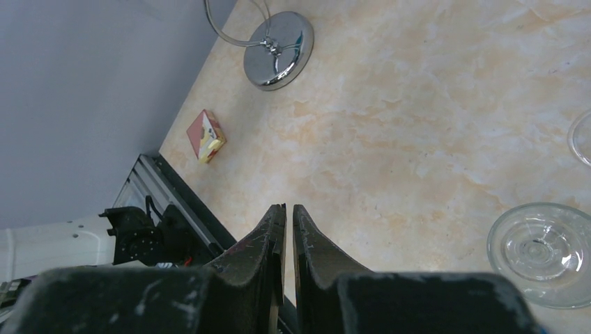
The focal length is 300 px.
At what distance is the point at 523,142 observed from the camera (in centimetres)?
30.9

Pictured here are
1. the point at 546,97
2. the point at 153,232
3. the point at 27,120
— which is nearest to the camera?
the point at 546,97

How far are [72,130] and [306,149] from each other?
20.35 inches

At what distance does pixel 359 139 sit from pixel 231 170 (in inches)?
9.80

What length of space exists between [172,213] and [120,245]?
0.17 metres

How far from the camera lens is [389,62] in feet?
1.38

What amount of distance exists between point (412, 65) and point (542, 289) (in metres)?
0.29

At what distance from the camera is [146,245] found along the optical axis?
47.1 cm

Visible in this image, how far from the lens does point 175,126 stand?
0.69 meters

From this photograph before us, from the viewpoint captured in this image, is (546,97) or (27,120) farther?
(27,120)

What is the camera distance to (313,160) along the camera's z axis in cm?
45.3

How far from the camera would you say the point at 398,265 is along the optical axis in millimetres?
352

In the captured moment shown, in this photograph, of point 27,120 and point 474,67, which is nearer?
point 474,67

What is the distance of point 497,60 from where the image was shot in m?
0.34

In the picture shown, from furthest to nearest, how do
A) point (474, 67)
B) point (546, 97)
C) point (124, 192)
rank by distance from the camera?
point (124, 192) → point (474, 67) → point (546, 97)

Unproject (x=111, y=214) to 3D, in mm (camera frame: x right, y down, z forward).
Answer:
(-287, 71, 464)

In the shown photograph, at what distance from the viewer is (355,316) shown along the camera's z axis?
3.1 centimetres

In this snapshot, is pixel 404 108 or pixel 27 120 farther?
pixel 27 120

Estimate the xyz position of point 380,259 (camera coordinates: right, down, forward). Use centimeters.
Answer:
(10.2, 11.0, 36.5)

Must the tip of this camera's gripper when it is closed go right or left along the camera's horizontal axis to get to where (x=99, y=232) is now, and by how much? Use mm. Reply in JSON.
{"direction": "left", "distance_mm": 277}

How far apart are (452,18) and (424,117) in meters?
0.14

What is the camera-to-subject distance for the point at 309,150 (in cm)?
46.3

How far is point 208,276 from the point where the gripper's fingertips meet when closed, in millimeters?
116

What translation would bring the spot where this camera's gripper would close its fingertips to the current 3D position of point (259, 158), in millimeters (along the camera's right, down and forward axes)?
(-58, -38, 369)

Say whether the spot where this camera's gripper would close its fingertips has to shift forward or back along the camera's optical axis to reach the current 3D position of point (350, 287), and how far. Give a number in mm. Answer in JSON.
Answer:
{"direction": "back", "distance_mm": 116}

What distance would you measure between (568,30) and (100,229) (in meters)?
0.62

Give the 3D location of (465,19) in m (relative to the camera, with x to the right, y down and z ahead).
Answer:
(0.212, -0.186, 0.372)
